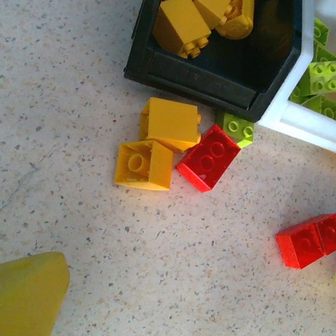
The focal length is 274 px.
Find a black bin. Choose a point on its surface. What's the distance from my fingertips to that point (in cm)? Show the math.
Where the fingertips would meet: at (201, 268), depth ~ 9.3 cm
Black bin: at (204, 73), depth ~ 21.1 cm
Ahead = object depth - fingertip depth = 21.1 - 9.3 = 11.8 cm
Right of the fingertips ~ 0.4 cm
Down from the fingertips ~ -10.7 cm
Straight-line distance = sqrt(ahead**2 + right**2 + down**2) = sqrt(11.8**2 + 0.4**2 + (-10.7)**2) = 15.9 cm
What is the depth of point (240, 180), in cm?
25.6
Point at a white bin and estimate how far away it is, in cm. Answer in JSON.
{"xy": [324, 134], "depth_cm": 26.0}
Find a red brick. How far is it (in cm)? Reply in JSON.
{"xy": [209, 158], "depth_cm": 22.2}
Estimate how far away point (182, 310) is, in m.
0.210
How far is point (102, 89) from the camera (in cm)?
21.9
